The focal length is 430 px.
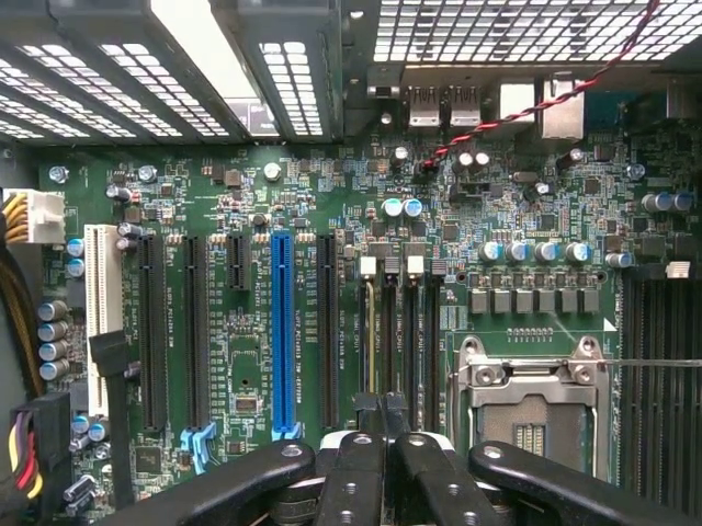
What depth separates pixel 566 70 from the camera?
168 millimetres

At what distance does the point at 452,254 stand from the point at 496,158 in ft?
0.16

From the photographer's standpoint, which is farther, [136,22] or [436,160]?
[436,160]

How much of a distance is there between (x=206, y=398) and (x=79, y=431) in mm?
59

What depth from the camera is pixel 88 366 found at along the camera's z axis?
0.19m

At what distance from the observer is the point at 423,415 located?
20.3 cm

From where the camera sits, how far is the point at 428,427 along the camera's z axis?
20.2 centimetres

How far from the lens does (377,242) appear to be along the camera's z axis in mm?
200

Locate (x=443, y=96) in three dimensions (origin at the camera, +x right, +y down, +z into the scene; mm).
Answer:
(41, -75, 189)

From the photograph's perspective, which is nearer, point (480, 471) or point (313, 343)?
point (480, 471)

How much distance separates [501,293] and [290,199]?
0.11 m

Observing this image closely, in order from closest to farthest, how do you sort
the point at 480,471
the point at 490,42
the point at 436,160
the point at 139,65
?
the point at 480,471
the point at 139,65
the point at 490,42
the point at 436,160

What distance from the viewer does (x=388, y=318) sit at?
0.663 ft

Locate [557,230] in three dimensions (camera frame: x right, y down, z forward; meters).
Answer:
(0.098, -0.018, 0.203)

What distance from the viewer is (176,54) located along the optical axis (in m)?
0.11

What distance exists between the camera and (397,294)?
0.20 metres

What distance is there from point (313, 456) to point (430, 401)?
4.55 inches

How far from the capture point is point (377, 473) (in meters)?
0.09

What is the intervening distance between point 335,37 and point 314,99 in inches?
1.62

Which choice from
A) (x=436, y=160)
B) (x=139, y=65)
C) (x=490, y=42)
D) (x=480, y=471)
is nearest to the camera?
(x=480, y=471)

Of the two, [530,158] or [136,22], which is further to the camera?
[530,158]

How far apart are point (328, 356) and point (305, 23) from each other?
14.1 centimetres

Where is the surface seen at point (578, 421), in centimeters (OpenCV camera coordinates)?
(10.8, 7.2, 20.3)
